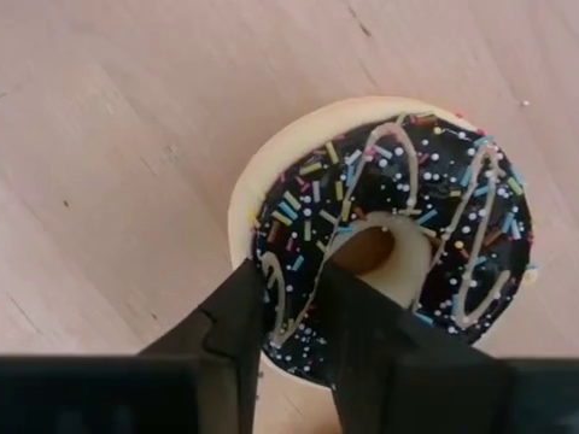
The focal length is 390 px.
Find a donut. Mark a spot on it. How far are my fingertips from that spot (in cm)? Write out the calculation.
Where the fingertips would meet: pixel (293, 282), depth ≈ 10.9 cm
Donut: pixel (382, 163), depth ≈ 9.1 cm
Forward = object depth - fingertip depth = 9.1 - 10.9 = -1.8 cm
Right of the fingertips ≈ 1.9 cm
Down from the fingertips ≈ -3.1 cm
Straight-line distance = √(forward² + right² + down²) = √((-1.8)² + 1.9² + (-3.1)²) = 4.1 cm
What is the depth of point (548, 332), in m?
0.133
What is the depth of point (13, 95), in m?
0.116
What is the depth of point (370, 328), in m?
0.067
